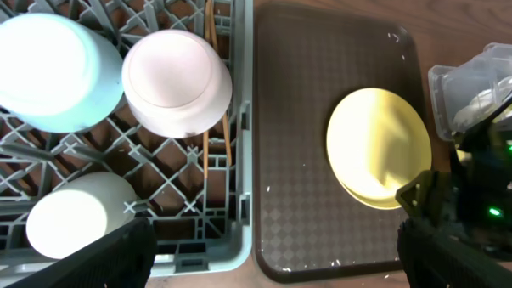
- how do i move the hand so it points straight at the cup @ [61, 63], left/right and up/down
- Left 19.4 cm, up 2.2 cm.
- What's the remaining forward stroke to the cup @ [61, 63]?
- 18.2 cm.
